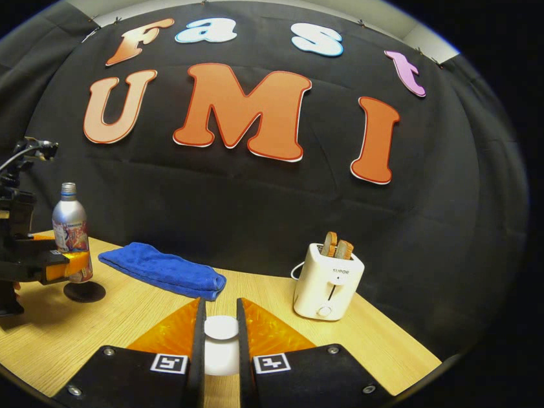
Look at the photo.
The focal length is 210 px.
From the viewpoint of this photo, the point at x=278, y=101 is 0.522 metres away.
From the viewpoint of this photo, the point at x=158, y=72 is 0.477 metres away.
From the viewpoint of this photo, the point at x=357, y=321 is 0.402 metres away.
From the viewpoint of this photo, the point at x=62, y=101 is 0.386 metres away.
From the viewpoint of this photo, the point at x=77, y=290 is 0.249 metres away.
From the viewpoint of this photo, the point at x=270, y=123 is 0.534 metres away.
